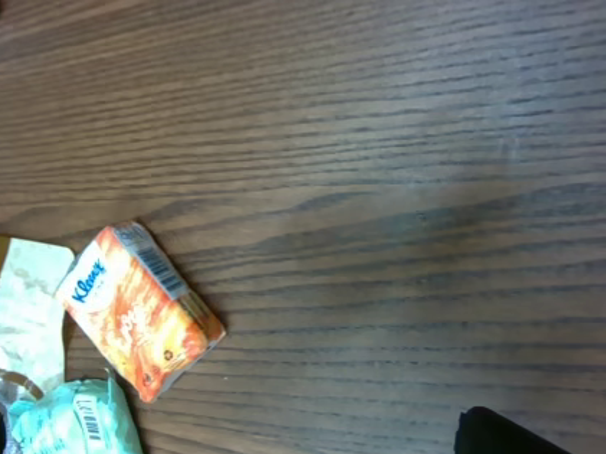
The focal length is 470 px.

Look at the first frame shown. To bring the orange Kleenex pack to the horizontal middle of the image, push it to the right.
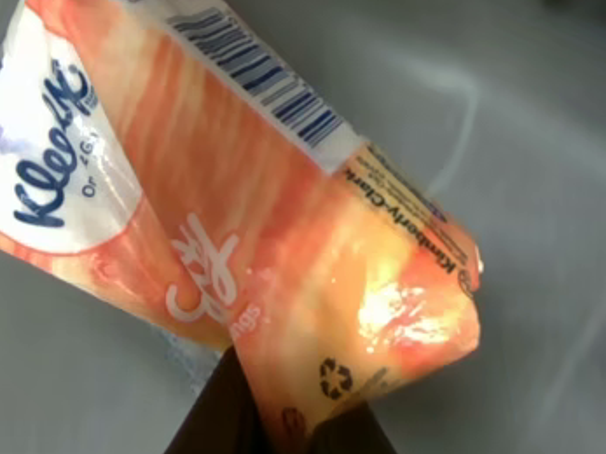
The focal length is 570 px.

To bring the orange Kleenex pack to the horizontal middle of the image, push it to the right.
